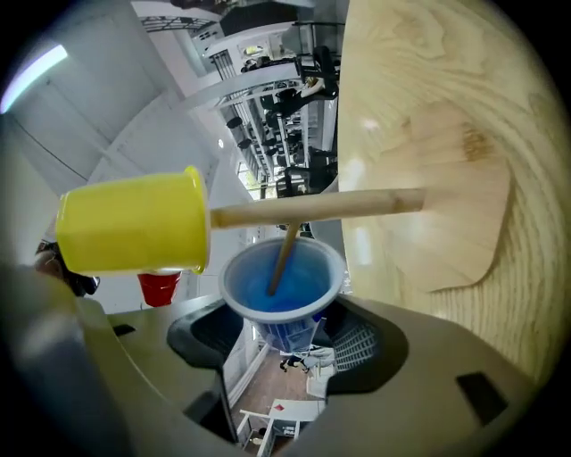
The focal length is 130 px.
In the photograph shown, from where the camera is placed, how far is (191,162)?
2.380m

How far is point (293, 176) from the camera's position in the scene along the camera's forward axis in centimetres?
145.6

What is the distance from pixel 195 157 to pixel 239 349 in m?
5.491

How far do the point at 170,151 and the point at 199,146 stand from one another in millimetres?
900

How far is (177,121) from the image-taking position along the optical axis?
1810mm

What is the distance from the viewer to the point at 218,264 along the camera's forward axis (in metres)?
3.306

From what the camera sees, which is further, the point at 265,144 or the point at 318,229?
the point at 265,144

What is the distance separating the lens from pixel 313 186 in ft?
4.609

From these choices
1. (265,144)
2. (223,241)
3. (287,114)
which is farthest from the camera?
(223,241)

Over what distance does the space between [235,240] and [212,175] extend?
7.130ft

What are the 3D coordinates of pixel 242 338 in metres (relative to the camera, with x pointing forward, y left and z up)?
(3.519, 1.353, -3.560)

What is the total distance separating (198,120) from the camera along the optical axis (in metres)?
2.122

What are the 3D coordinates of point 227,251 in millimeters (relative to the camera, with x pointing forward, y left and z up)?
(3779, 1690, -699)

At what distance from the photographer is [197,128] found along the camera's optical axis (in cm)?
229.1

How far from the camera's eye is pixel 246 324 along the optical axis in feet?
12.790

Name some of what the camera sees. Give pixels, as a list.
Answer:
- yellow cup [134, 223]
- wooden mug tree [317, 207]

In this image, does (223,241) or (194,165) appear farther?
(223,241)

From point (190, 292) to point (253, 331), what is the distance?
3107 millimetres
